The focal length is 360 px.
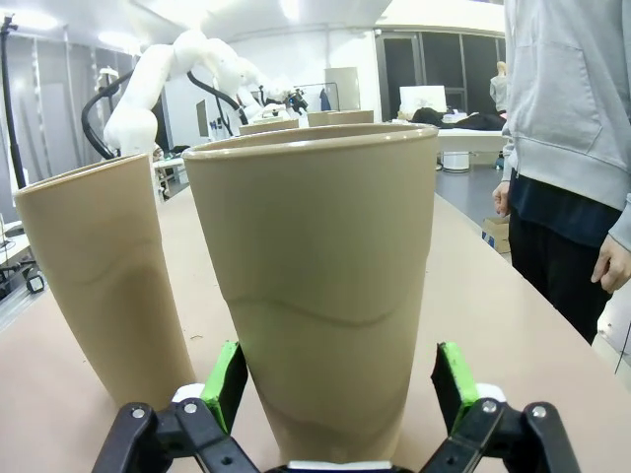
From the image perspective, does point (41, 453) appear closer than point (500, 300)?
Yes

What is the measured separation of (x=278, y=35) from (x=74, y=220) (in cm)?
640.7

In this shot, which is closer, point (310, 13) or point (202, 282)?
point (202, 282)

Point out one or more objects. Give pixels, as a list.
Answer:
- tan-brown cardboard-coloured tapered cup (316, 285)

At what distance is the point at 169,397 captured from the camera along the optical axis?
0.685ft

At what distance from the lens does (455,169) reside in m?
4.90

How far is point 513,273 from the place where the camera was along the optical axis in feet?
1.10

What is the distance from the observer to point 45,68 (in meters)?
2.81

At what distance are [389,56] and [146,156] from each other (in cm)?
650.8

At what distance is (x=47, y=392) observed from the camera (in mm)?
228

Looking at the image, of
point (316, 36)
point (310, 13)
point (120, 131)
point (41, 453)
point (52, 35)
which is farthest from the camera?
point (316, 36)

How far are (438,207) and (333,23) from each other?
5965 millimetres

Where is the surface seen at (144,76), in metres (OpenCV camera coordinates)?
(-0.522, -0.532, 0.910)

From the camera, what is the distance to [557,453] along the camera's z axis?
0.06m

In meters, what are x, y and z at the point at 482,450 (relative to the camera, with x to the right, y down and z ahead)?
(0.040, 0.048, 0.069)

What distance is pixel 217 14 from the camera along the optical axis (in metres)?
4.15

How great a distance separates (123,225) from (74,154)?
466.8cm

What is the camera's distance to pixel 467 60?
5.46m
